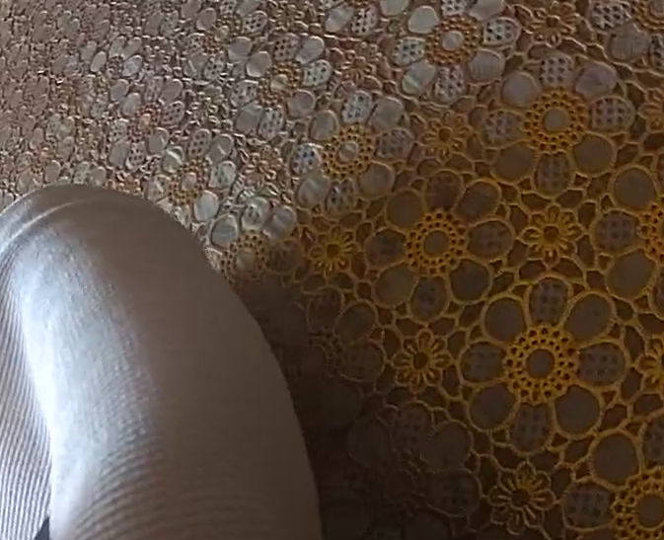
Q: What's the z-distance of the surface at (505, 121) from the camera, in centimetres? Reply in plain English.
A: Looks like 19.9 centimeters.
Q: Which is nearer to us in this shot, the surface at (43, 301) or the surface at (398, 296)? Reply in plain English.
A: It's the surface at (43, 301).
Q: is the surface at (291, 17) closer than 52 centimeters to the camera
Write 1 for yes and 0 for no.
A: 1
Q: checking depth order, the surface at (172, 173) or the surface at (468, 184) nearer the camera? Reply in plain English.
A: The surface at (468, 184) is closer to the camera.
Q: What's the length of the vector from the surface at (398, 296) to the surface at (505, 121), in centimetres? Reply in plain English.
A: Somewhere around 5.7 centimeters.
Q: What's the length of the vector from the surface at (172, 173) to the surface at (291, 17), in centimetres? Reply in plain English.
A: Approximately 7.3 centimeters.
